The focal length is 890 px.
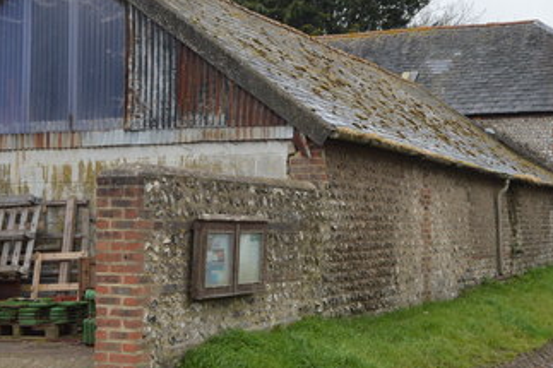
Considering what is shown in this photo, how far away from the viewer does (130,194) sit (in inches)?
301

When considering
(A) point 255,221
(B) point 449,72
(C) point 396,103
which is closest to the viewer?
(A) point 255,221

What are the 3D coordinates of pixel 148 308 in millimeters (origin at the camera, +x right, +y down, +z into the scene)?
(-1090, 1064, 7649)

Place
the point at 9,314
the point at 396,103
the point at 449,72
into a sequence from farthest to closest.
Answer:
the point at 449,72, the point at 396,103, the point at 9,314

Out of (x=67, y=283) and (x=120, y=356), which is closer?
(x=120, y=356)

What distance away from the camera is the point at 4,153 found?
13084 mm

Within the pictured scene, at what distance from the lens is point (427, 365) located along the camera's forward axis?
32.2ft

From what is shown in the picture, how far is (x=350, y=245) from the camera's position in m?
11.5

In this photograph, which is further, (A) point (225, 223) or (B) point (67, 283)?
(B) point (67, 283)

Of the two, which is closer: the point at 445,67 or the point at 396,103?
the point at 396,103

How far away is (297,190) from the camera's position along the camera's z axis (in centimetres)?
1036

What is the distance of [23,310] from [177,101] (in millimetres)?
3265

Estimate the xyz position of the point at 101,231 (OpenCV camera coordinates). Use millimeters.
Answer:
(-1485, 408, 7680)

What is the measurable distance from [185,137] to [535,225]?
12.4 meters

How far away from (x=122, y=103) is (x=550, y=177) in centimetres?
1467

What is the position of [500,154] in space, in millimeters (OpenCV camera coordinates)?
(5403, -702, 21220)

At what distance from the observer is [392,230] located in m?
12.8

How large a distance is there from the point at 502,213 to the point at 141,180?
1245cm

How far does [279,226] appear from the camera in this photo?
991 cm

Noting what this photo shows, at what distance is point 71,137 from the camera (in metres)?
12.5

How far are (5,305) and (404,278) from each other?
5.69 m

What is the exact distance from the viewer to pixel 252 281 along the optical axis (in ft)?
30.1

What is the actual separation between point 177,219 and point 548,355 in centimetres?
617
